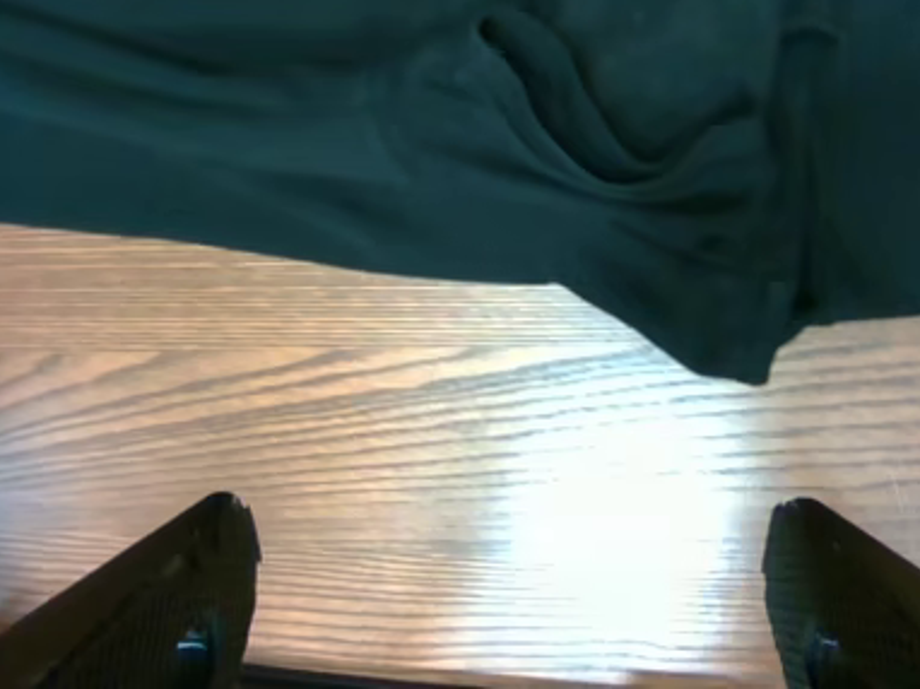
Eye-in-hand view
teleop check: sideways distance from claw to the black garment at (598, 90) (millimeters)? right 35 mm
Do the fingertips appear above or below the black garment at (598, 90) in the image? below
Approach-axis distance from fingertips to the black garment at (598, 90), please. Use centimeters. about 24.5 cm
